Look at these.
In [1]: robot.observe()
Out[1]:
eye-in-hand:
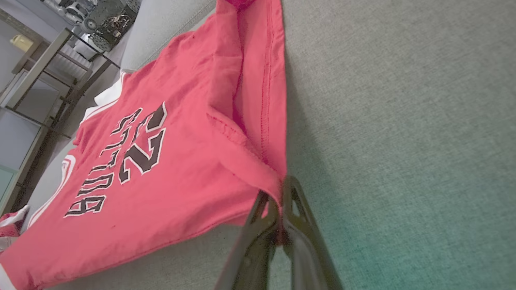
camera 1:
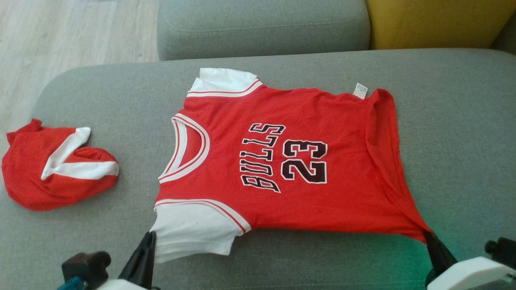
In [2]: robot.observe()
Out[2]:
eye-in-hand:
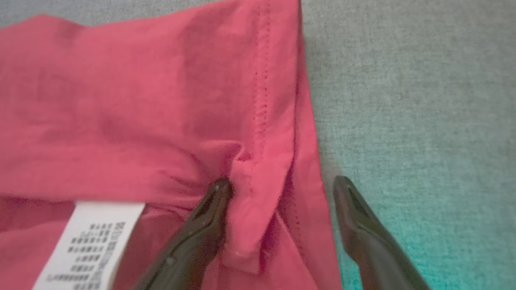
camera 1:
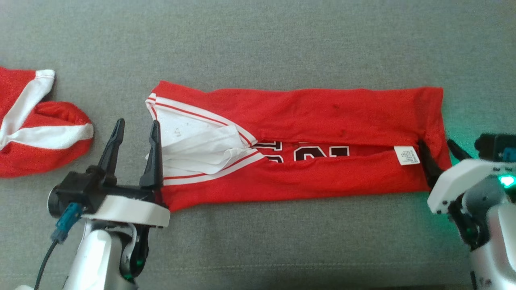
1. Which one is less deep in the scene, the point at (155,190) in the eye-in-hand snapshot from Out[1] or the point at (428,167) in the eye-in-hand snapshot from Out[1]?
The point at (428,167) in the eye-in-hand snapshot from Out[1]
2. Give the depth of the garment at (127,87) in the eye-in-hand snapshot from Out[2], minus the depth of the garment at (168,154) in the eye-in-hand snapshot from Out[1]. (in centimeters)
-12.4 cm
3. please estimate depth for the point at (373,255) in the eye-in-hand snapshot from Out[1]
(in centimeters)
About 12.5 cm
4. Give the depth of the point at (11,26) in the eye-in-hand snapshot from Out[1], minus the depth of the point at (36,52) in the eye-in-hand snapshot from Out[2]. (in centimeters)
271.1 cm
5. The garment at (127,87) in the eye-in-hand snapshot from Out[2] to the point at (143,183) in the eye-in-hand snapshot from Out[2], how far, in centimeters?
About 3.9 cm
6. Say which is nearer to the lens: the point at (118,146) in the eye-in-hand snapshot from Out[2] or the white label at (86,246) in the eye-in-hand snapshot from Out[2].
The white label at (86,246) in the eye-in-hand snapshot from Out[2]
